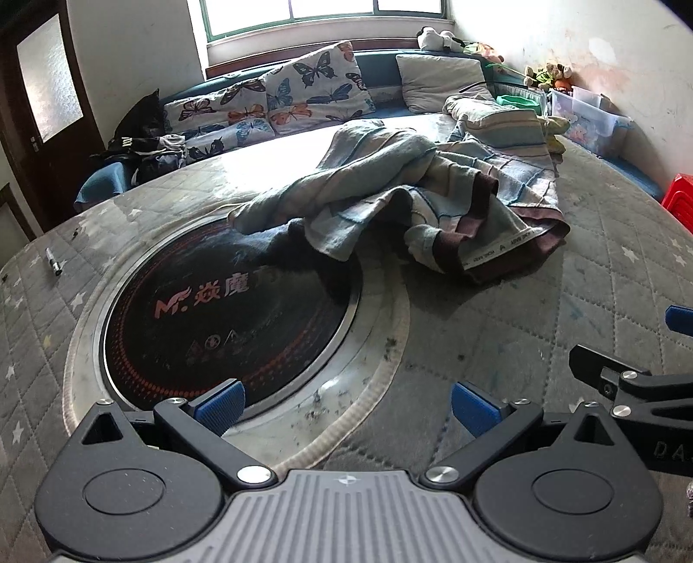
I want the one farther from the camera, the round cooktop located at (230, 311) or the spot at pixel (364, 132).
The spot at pixel (364, 132) is deeper.
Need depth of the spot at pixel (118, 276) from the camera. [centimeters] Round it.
It's about 28 centimeters away.
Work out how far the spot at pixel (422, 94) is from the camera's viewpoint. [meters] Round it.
Close to 1.61 meters.
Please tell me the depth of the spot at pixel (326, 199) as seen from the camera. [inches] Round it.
Its depth is about 10 inches.
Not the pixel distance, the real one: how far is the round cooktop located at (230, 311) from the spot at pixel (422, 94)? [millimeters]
Around 1953 millimeters.
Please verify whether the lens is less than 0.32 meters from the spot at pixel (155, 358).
Yes
